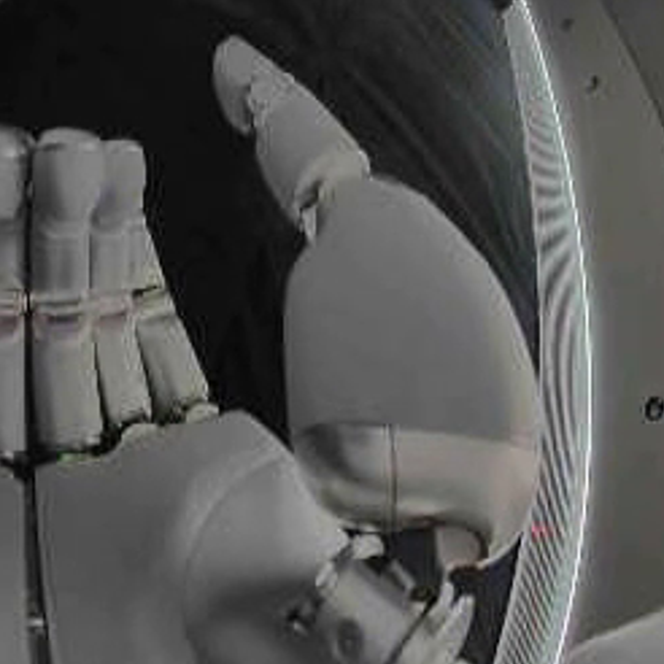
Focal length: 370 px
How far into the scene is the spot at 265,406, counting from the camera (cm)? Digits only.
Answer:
60.3
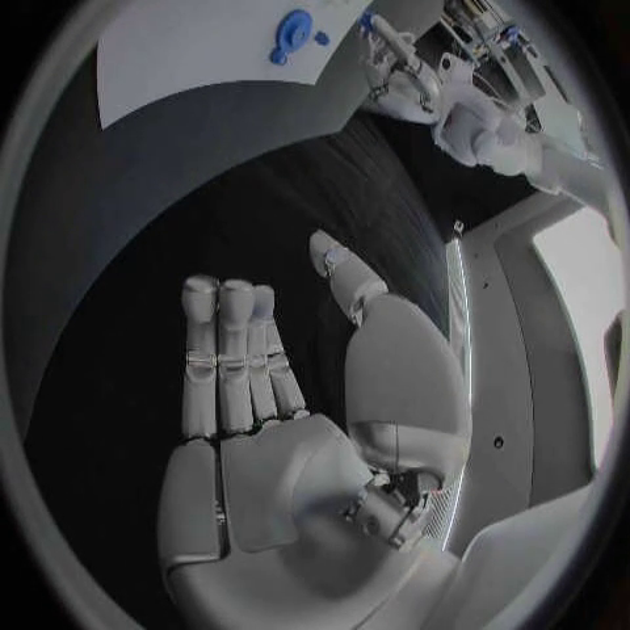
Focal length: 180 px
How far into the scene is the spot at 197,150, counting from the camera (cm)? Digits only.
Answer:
19.7
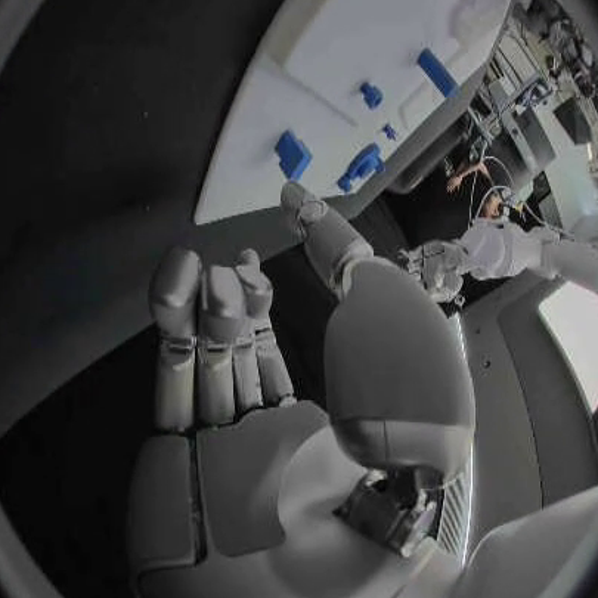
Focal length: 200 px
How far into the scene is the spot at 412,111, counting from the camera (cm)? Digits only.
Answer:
20.0
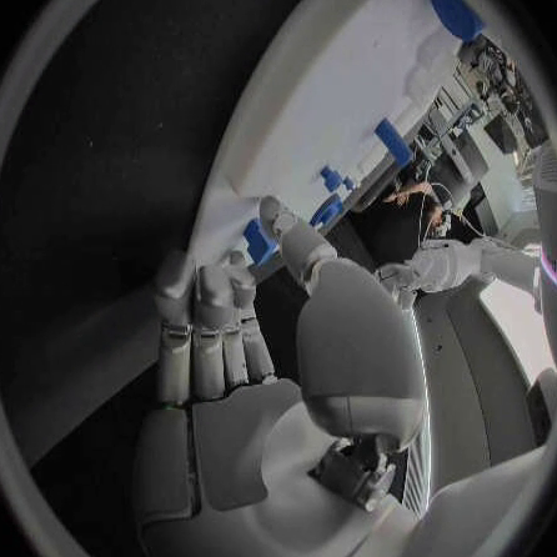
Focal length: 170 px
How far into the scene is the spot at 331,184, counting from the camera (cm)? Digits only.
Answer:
11.3
